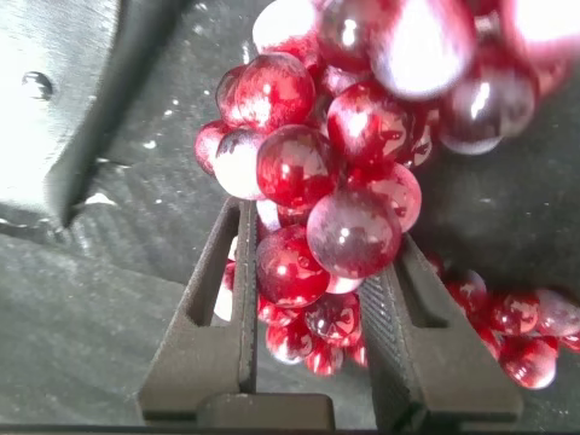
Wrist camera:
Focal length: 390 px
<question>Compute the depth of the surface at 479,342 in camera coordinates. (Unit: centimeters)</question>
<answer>Around 7.5 centimeters</answer>
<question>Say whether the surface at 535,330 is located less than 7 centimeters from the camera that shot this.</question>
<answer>Nope</answer>
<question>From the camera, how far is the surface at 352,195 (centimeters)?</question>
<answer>Around 8.3 centimeters</answer>
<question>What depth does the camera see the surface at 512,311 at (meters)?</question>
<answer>Around 0.153 meters</answer>
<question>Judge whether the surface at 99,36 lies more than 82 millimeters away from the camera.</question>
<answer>Yep</answer>
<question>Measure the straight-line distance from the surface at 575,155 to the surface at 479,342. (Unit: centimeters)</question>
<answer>Around 9.9 centimeters</answer>
